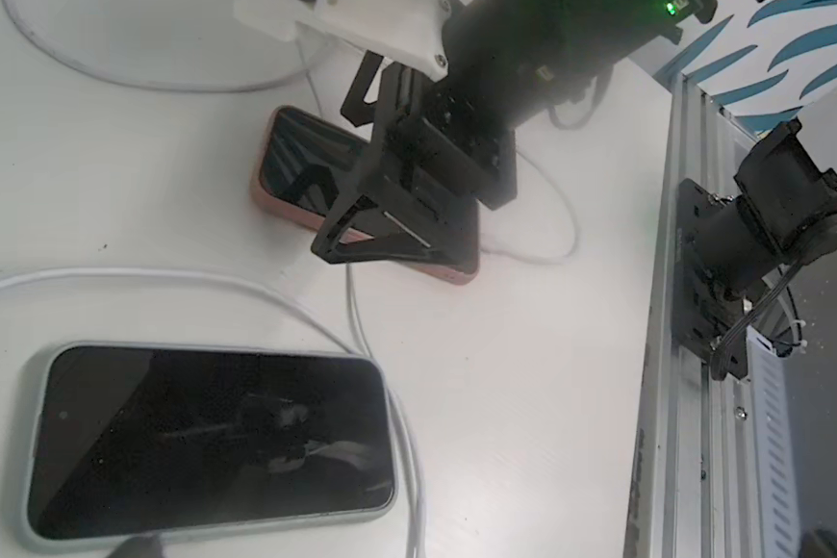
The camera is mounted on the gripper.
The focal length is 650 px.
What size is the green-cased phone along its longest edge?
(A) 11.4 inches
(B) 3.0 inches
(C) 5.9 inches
C
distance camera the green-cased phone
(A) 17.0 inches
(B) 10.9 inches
B
